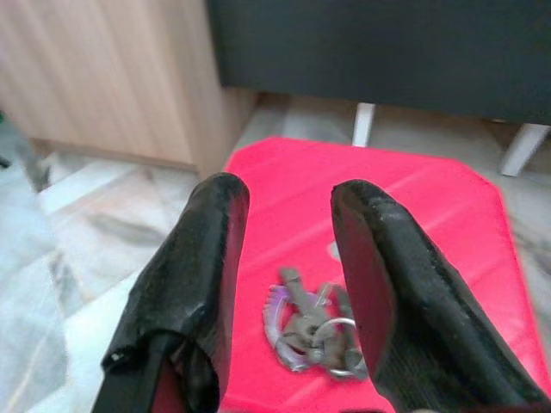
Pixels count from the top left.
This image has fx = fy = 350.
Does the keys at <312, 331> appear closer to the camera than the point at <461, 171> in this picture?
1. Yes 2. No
1
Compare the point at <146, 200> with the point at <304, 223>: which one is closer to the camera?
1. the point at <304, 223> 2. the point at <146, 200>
1
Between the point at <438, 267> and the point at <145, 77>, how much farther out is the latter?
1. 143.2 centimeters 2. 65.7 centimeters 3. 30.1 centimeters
2
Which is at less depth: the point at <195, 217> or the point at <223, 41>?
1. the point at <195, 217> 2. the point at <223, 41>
1
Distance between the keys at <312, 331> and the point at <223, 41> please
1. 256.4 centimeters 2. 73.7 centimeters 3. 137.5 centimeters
2
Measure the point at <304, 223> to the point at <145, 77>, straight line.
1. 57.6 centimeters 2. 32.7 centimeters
1
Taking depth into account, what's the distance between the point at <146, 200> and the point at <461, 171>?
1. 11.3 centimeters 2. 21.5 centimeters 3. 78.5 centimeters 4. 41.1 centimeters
3
